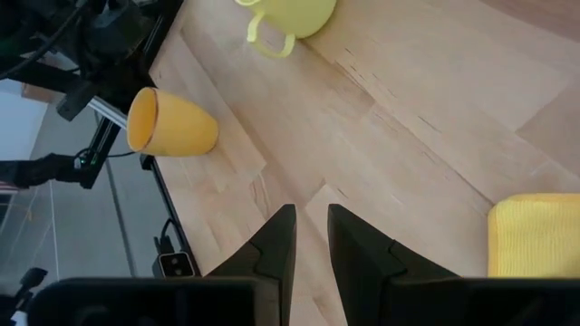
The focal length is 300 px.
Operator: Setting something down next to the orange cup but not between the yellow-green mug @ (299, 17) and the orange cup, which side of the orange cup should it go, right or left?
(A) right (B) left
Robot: (B)
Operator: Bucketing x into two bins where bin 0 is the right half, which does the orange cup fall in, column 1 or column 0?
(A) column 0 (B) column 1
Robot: (B)
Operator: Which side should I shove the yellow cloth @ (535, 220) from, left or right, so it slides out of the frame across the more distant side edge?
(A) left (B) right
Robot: (B)
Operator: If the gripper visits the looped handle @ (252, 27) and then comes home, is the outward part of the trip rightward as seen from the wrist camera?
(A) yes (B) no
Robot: (B)
